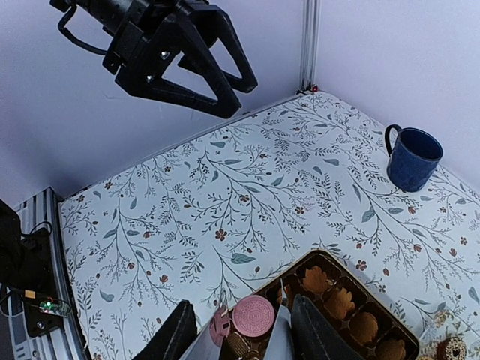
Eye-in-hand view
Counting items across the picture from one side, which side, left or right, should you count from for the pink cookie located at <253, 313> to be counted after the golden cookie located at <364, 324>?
right
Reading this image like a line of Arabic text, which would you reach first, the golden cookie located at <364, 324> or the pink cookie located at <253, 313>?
the golden cookie
